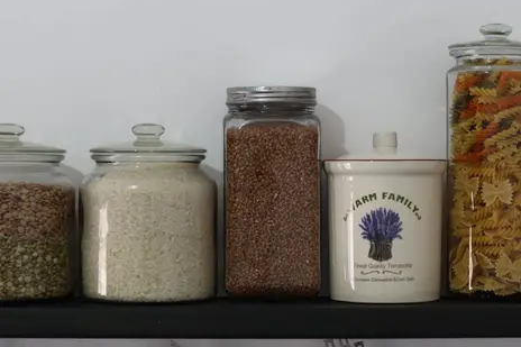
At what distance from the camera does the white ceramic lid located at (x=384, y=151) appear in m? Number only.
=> 1.7
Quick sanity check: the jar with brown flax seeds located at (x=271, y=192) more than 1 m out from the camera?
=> Yes
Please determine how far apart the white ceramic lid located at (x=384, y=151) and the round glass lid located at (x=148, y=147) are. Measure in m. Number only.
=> 0.3
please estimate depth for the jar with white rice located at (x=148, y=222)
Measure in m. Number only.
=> 1.6
